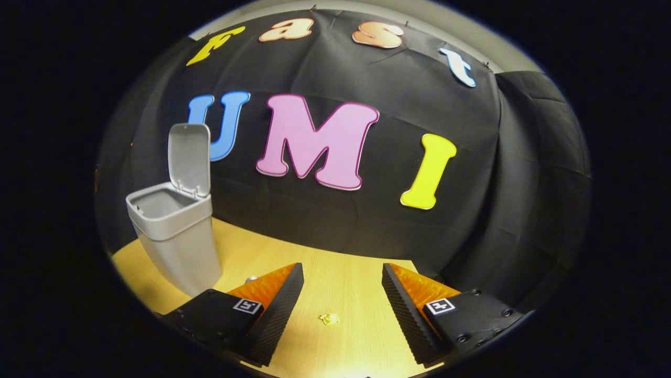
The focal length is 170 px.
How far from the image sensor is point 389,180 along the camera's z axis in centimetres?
51.9

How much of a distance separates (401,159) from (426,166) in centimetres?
9.9

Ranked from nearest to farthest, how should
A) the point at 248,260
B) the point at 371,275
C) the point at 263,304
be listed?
the point at 263,304
the point at 248,260
the point at 371,275

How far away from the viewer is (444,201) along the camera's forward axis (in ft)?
1.77

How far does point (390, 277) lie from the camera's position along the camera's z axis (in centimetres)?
11.0

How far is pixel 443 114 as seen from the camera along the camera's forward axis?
430 mm

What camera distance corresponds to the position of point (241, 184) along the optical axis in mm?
551

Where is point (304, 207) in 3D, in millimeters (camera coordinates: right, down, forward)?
(-115, 50, 576)

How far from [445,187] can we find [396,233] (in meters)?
0.28

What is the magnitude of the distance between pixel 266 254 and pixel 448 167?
783mm

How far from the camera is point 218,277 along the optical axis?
367mm

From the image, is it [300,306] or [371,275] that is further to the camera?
[371,275]

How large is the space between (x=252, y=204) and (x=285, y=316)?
594 mm

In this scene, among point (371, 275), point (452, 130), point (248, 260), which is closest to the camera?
point (452, 130)

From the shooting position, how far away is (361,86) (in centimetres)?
41.4

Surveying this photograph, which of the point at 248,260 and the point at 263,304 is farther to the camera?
the point at 248,260

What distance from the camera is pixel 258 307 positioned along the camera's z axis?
6.1 cm

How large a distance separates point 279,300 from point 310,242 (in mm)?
596

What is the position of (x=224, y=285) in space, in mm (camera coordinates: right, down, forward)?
(-355, 324, 352)

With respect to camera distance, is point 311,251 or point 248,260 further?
point 311,251

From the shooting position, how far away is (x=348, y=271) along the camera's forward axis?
0.59m

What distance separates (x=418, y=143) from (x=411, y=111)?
121 millimetres

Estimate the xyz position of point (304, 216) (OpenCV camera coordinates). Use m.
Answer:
(-0.120, 0.089, 0.594)
